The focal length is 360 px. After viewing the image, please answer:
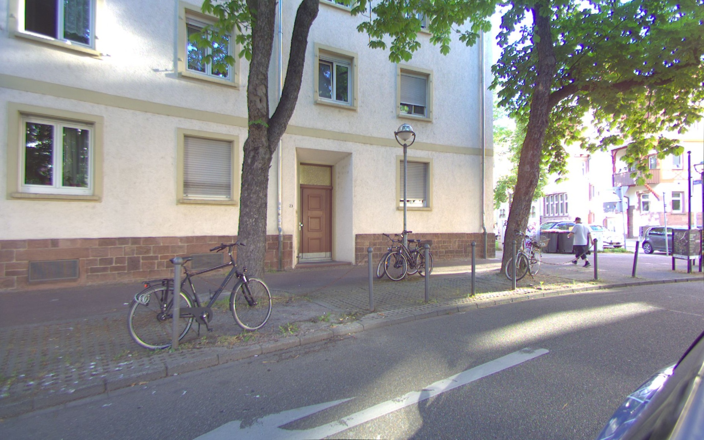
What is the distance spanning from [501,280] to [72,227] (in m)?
9.57

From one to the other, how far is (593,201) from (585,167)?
397 centimetres

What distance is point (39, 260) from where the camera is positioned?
719 cm

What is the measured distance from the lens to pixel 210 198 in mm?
9409

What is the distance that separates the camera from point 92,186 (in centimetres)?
793

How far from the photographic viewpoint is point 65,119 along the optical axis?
7.64 meters

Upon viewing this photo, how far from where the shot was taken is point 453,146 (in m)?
13.1

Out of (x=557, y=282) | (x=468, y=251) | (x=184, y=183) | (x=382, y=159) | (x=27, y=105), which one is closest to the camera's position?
(x=27, y=105)

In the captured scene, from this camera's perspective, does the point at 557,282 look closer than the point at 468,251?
Yes

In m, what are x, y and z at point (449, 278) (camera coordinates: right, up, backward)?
(2.53, -1.49, -8.99)

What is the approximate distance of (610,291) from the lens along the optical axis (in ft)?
25.7

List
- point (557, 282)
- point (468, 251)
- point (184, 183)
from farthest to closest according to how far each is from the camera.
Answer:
point (468, 251)
point (184, 183)
point (557, 282)

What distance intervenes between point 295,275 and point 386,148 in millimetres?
5308

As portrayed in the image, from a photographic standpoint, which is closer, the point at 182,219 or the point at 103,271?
the point at 103,271

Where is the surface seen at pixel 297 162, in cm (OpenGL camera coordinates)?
(-151, 155, -1096)

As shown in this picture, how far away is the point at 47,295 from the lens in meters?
6.68

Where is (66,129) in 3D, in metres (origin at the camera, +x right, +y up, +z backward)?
(-6.16, 1.83, -8.00)

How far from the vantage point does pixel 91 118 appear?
7.77 meters

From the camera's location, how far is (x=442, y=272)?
9877 millimetres

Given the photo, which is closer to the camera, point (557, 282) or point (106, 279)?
point (106, 279)

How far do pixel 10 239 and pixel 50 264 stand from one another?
78 cm

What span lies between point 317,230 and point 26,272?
23.0 feet

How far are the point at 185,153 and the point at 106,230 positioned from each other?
2.45 meters
